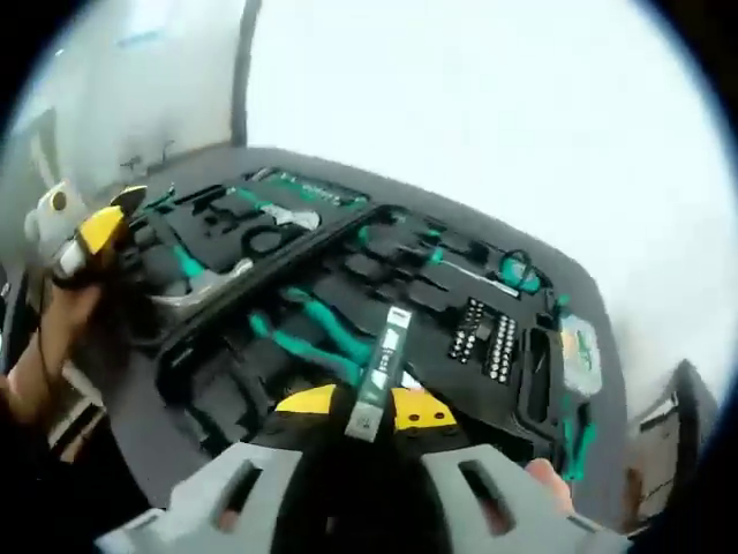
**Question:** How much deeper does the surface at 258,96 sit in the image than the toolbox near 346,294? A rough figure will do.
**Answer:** 441 millimetres

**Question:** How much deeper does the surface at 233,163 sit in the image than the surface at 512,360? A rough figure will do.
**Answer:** 377 millimetres

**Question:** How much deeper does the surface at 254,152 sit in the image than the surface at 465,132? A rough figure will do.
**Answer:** 216 millimetres

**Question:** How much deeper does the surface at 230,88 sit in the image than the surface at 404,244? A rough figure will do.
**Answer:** 335 millimetres

